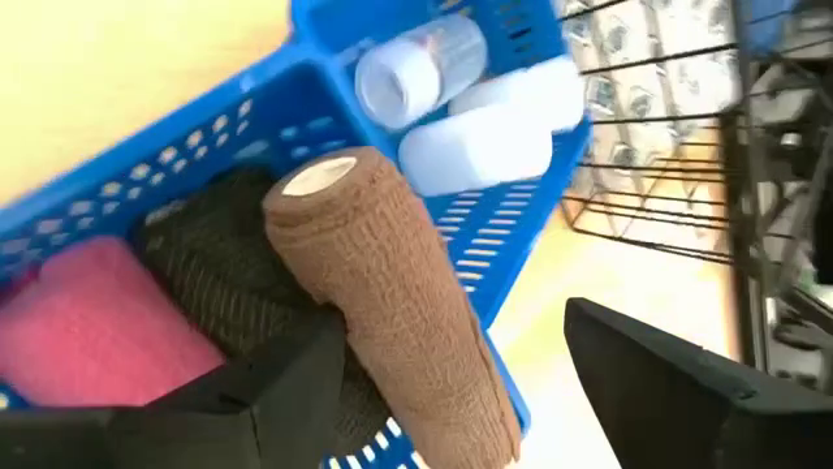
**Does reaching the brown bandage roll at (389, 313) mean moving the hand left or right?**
Left.

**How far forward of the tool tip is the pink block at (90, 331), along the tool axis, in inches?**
Roughly 0.6 in.

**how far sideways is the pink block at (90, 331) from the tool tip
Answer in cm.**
11.3 cm to the left.

